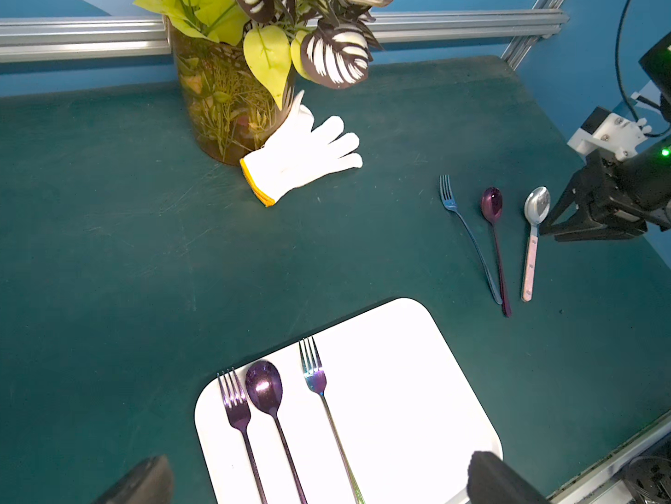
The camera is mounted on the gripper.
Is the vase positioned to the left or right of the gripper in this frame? left
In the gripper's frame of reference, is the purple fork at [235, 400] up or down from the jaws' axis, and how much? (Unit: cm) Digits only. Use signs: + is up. -16.7
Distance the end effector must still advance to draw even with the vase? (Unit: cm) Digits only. 36.3
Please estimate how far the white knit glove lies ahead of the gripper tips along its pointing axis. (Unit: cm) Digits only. 41.7
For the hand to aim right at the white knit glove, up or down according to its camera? up
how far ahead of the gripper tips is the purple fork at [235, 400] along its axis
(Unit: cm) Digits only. 17.8
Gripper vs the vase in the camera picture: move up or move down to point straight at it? up
